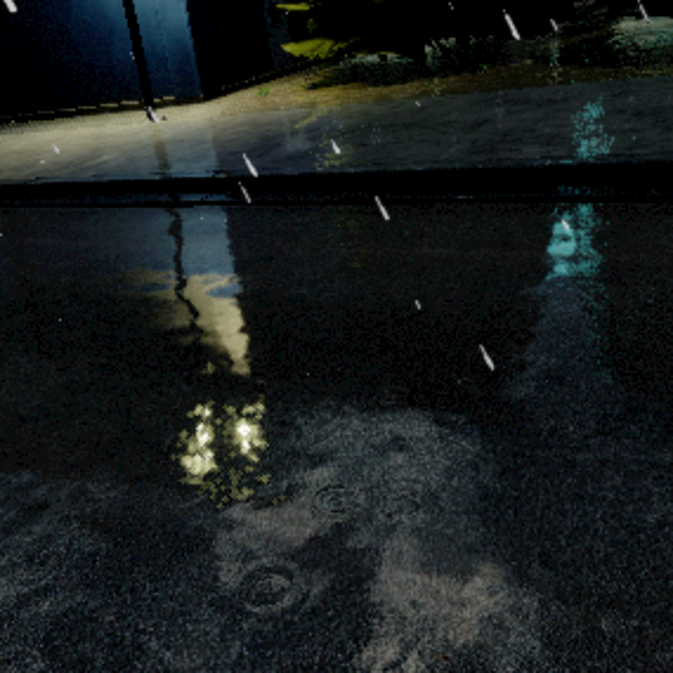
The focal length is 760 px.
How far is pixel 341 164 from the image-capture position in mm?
9408

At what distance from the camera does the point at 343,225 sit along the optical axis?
25.9 ft

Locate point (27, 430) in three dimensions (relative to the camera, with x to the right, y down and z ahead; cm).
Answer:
(-198, 59, 468)

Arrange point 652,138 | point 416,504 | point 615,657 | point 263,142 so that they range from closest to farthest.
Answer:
point 615,657 → point 416,504 → point 652,138 → point 263,142

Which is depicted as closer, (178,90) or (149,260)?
(149,260)

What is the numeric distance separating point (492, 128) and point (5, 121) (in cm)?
1930

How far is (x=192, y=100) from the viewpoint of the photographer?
65.9 feet

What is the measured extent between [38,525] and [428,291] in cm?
337

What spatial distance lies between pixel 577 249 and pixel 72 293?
14.9 ft

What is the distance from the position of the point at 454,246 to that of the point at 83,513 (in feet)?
13.7

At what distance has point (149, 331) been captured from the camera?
5.92 meters

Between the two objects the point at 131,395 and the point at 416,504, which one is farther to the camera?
the point at 131,395

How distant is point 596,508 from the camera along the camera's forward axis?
349 centimetres

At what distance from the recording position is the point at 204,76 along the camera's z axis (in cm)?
1988

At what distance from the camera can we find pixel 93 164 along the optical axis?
12.3 m

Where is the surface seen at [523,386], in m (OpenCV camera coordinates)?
(1.04, 0.26, 4.50)

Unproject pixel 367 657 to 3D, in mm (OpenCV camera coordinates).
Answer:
(93, 1150, 2874)

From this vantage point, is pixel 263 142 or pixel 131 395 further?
pixel 263 142

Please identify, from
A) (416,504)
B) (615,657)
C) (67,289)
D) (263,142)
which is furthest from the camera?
(263,142)

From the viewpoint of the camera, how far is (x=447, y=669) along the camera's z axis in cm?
280

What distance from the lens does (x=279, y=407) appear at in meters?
4.59

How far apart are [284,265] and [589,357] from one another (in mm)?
3088

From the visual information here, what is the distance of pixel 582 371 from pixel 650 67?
11.2m
